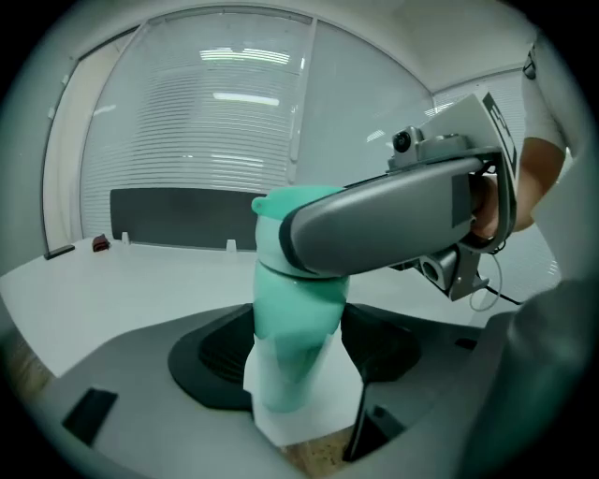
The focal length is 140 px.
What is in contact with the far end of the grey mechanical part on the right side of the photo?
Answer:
A person's hand
Between the spot at <181, 186> and the spot at <294, 318>, what's the distance? I need it in millimetres.
Answer:
A string stretched from the spot at <181, 186> to the spot at <294, 318> would measure 702 mm.
In this photo, does the spot at <294, 318> lie less than 120 mm from the point the shot was taken from? Yes or no?
Answer:
Yes.
From the camera, how far is the spot at <285, 172>? I need it in millimetres.
Answer:
The image puts the spot at <285, 172> at a depth of 597 mm.
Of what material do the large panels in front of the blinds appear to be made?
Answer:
The large panels appear to be made of glass.
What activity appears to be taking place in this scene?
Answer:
Handling or guiding a robotic arm manually
